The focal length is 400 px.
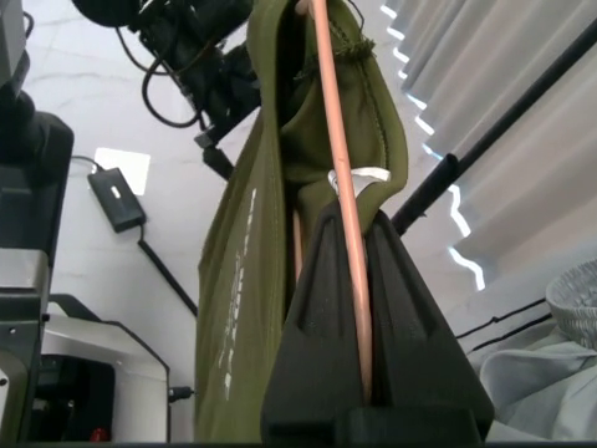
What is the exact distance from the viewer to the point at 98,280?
1153mm

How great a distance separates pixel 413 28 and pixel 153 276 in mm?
1805

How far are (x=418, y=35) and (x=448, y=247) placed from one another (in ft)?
3.795

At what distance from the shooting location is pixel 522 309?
0.517 meters

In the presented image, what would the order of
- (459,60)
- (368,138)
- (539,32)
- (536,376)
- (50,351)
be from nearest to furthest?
(368,138) → (536,376) → (50,351) → (539,32) → (459,60)

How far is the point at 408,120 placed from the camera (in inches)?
74.97

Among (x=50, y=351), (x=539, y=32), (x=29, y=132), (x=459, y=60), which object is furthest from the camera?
(x=459, y=60)

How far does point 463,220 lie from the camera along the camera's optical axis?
1.632m

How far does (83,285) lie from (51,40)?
980 millimetres

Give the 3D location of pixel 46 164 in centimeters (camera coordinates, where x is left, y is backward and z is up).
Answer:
(33.4, -54.5, 7.9)

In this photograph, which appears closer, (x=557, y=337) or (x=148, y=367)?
(x=557, y=337)

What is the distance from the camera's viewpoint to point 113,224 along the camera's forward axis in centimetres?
122.0

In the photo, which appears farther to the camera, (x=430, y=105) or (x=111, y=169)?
(x=430, y=105)

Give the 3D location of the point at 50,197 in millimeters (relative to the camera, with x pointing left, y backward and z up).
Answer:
(325, -538, 35)

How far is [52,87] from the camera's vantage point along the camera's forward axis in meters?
1.415

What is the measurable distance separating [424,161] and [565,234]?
0.740 m

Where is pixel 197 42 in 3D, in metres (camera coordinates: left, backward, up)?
(0.118, -0.475, 0.213)

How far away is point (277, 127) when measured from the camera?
0.181m

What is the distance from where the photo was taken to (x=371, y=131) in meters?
0.150

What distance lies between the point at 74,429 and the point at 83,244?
561 millimetres

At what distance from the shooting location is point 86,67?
1.501 metres

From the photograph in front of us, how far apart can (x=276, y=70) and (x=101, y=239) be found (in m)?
1.185

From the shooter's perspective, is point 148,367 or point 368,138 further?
point 148,367
